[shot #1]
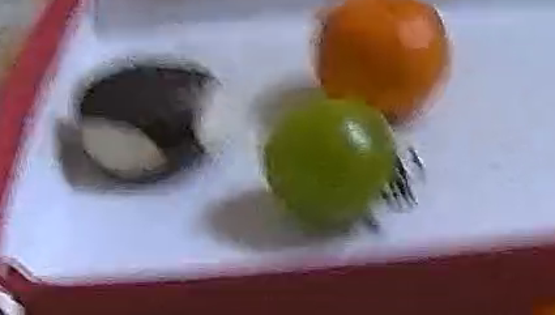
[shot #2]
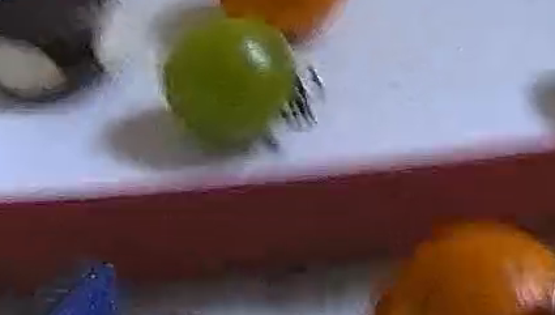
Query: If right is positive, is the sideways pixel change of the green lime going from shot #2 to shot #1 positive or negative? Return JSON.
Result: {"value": "positive"}
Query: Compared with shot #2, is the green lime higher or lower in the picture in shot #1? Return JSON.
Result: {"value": "lower"}
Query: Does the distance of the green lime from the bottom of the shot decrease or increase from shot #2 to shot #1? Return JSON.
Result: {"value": "decrease"}
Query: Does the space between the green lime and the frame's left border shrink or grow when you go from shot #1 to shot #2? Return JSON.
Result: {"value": "shrink"}
